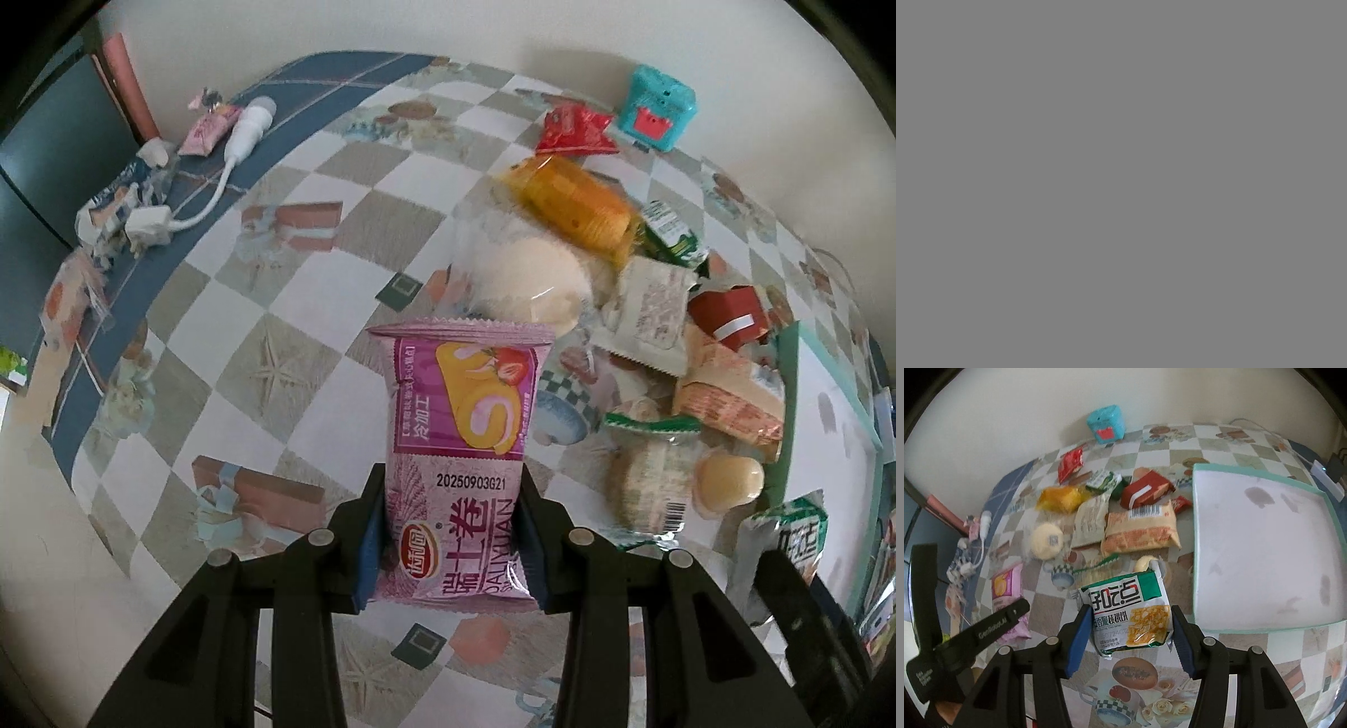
Q: The surface at (395, 119) vs the surface at (359, 391), which is nearer the lens?
A: the surface at (359, 391)
Q: Does the surface at (416, 598) sit beyond the 2in mark from the camera? Write 1 for yes and 0 for no.
A: 1
Q: Need depth of the surface at (368, 220) from the camera. I need it in inches.
A: 8.6in
